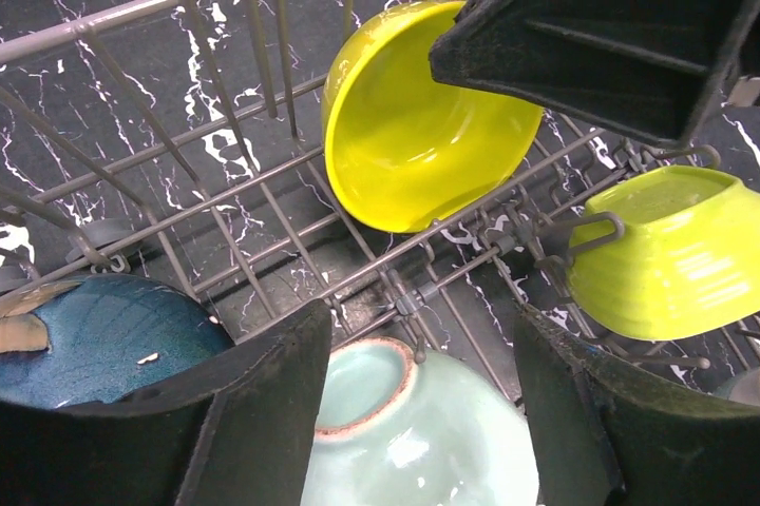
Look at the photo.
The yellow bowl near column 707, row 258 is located 0.132 m from the end effector's fingertips.
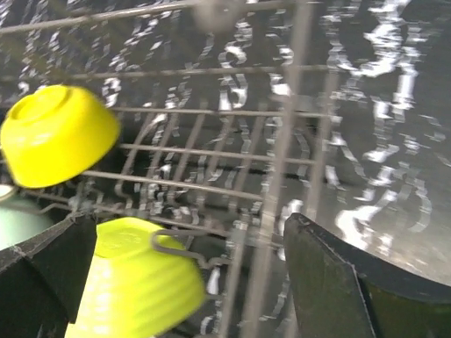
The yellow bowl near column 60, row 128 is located 0.218 m from the end effector's fingertips.
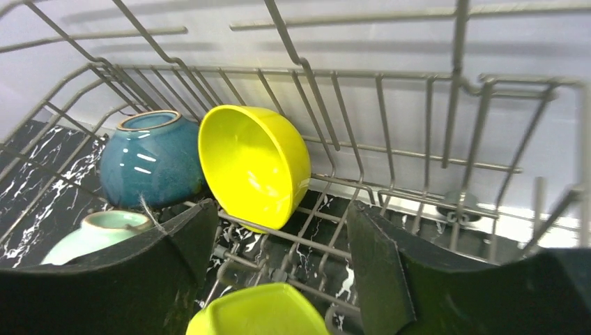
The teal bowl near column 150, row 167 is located 0.175 m from the end effector's fingertips.
